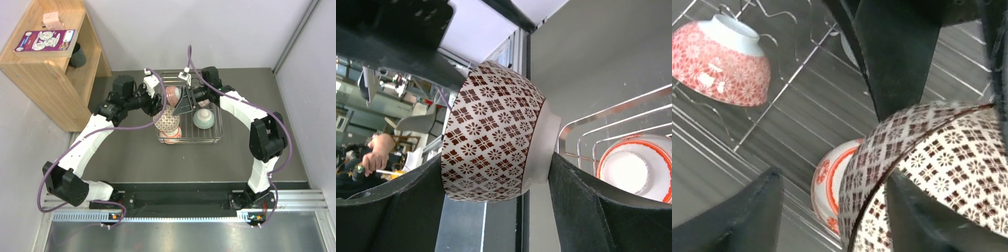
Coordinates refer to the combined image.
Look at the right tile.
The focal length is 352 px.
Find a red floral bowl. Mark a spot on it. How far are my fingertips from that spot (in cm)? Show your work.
Where the fingertips would meet: pixel (831, 175), depth ≈ 14.9 cm
Red floral bowl: pixel (717, 62), depth ≈ 31.8 cm
Ahead = object depth - fingertip depth = 31.8 - 14.9 = 16.9 cm
Right of the fingertips ≈ -10.3 cm
Down from the fingertips ≈ -8.0 cm
Distance = √(ahead² + right² + down²) = √(16.9² + (-10.3)² + (-8.0)²) = 21.3 cm
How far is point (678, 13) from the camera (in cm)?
46.7
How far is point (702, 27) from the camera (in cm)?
32.9
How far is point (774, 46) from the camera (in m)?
0.45
